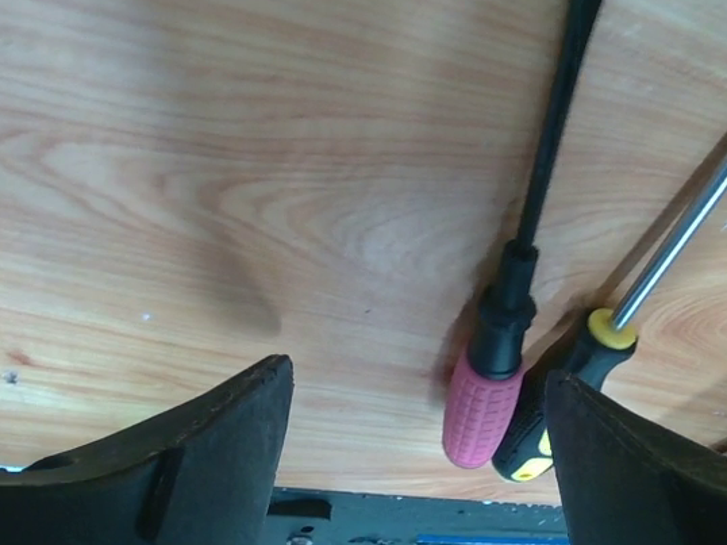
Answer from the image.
Which direction, right or left from the camera's perspective, does the black-and-yellow screwdriver at (604, 341) travel if someone pushes it directly away from the pink-handled screwdriver at (487, 377)?
=> right
If this photo were turned upside down, would the pink-handled screwdriver at (487, 377) show up to the right or left of the black-and-yellow screwdriver at (604, 341)?
=> right
